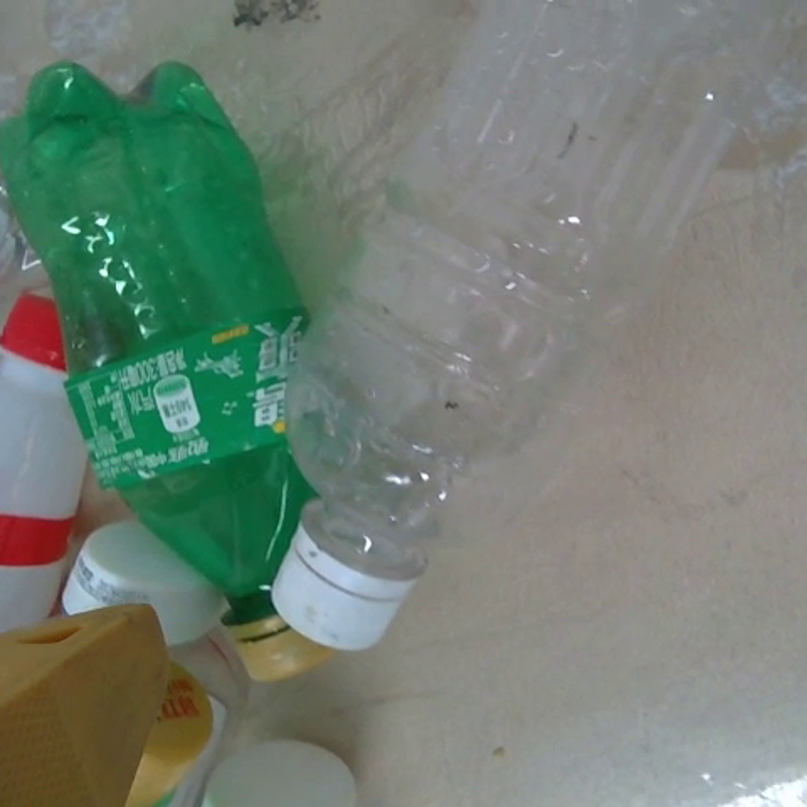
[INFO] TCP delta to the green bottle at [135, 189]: 88 mm left, 46 mm up, 97 mm forward.
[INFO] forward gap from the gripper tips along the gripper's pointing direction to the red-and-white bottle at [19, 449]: 92 mm.
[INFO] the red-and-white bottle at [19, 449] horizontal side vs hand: Left.
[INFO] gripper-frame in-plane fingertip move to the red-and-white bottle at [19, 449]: 137 mm left, 26 mm down.
